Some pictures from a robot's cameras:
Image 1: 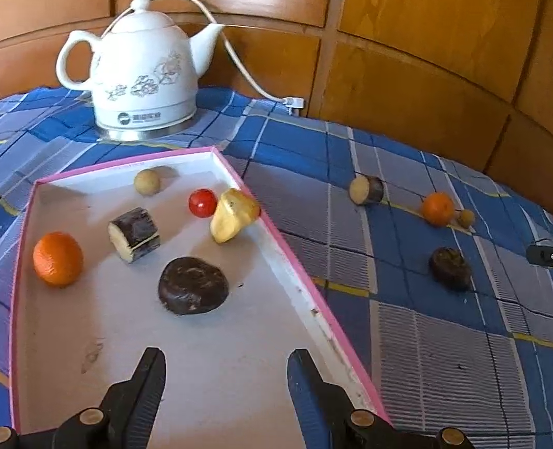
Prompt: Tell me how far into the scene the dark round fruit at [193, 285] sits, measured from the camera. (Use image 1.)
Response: Maybe 186 millimeters.

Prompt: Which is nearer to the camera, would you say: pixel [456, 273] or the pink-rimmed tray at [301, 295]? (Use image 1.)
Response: The pink-rimmed tray at [301, 295] is closer to the camera.

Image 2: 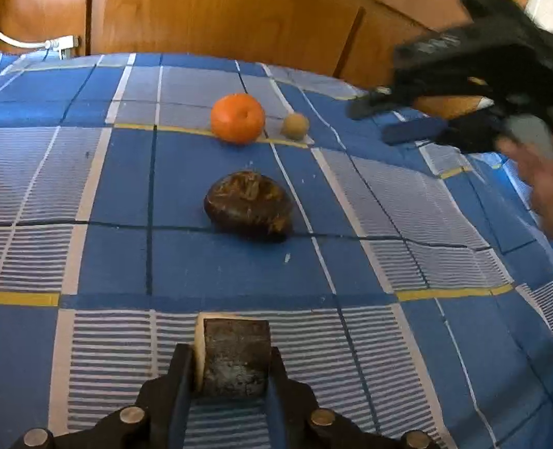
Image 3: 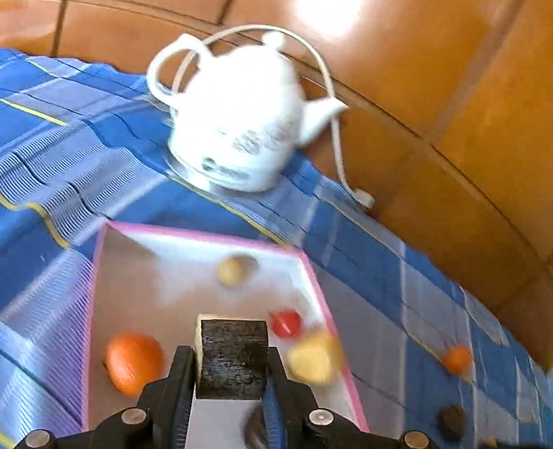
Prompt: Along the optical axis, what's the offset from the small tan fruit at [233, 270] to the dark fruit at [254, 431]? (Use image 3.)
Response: -97 millimeters, approximately.

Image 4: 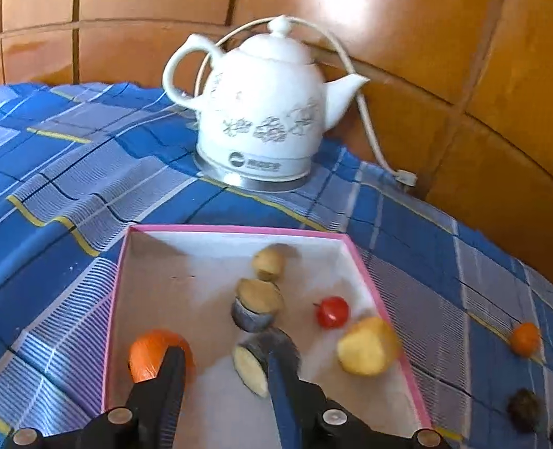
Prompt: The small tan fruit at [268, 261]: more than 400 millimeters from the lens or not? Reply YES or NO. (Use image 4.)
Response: NO

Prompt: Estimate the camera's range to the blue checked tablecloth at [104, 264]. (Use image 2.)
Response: 133 millimeters, roughly.

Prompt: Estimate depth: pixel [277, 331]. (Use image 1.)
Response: I'd estimate 202 millimeters.

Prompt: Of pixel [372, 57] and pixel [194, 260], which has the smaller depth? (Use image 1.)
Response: pixel [194, 260]

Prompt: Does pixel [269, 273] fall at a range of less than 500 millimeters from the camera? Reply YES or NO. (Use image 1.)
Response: YES

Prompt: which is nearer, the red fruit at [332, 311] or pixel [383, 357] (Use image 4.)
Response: Going with pixel [383, 357].

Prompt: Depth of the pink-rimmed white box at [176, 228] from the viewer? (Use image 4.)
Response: About 240 millimeters.

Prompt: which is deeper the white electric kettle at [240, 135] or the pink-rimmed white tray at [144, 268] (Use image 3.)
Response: The white electric kettle, it's more distant.

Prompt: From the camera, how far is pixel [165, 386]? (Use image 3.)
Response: Roughly 79 millimeters from the viewpoint.

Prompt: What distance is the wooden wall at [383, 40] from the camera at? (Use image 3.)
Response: Close to 419 millimeters.

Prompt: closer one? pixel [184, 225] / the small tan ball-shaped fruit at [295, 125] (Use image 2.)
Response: Looks like pixel [184, 225].

